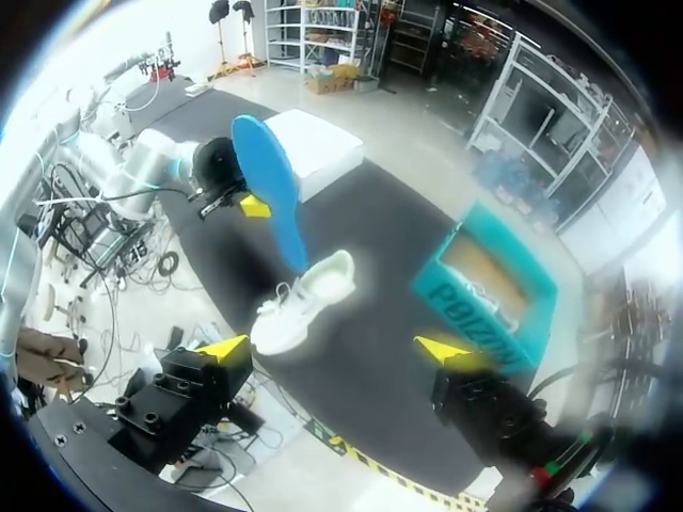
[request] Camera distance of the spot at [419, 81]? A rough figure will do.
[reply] Approximately 345 centimetres.
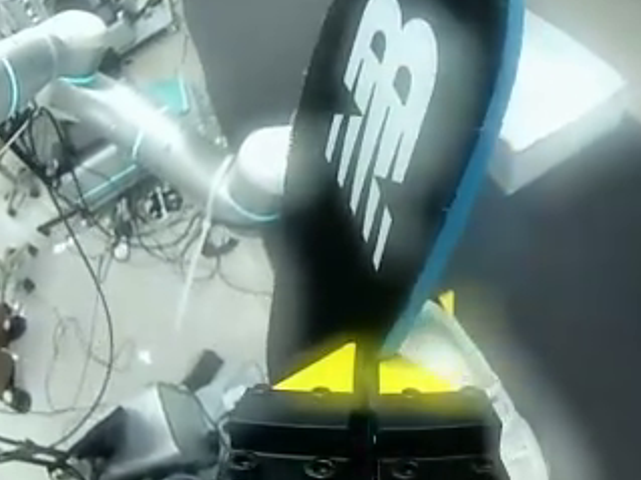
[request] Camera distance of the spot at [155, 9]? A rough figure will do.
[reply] Approximately 304 centimetres.
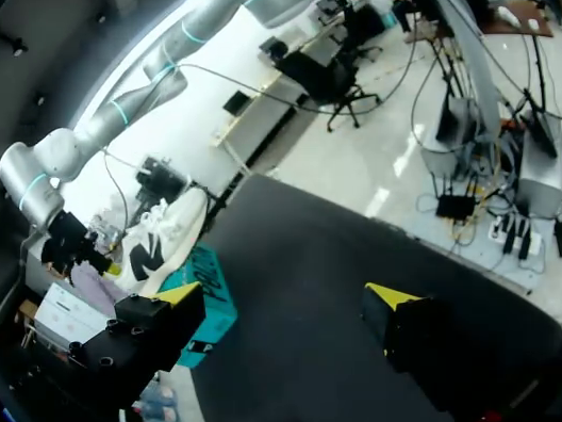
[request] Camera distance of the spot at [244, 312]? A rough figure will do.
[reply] Approximately 56 centimetres.
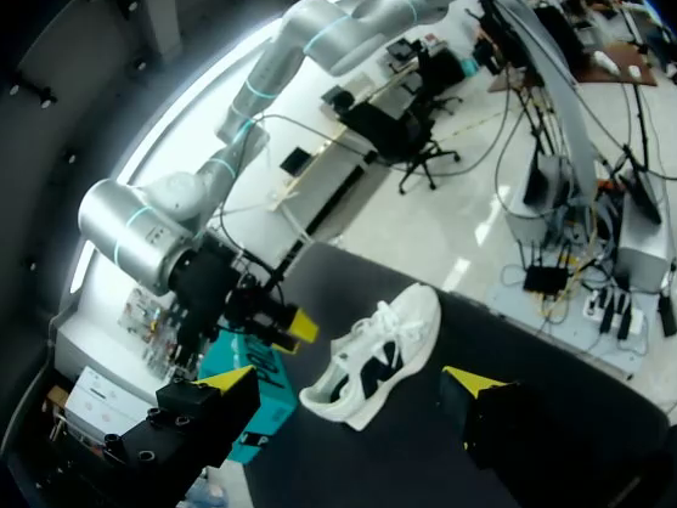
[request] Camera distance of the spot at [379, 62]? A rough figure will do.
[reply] Approximately 329 centimetres.
